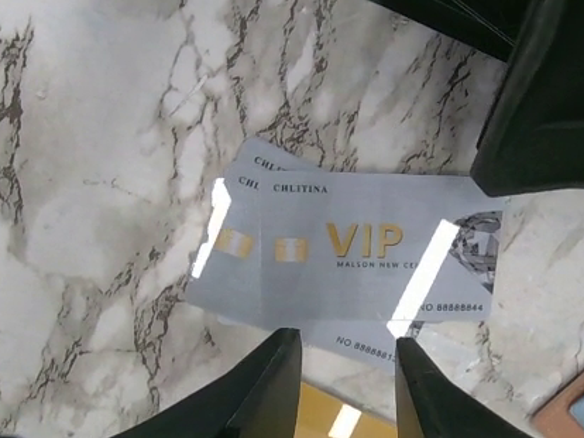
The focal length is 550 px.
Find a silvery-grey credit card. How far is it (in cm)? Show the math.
Location: (395, 252)
Edge pixels: (260, 250), (496, 257)
Apparent size = √((496 - 260)² + (257 - 250)²) = 236 px
True size ≈ 8.6 cm
Depth = focal length · true size / apparent size = 550 · 8.6 / 236 = 20.0 cm
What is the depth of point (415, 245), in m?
0.198
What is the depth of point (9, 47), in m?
0.168
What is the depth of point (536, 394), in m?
0.228
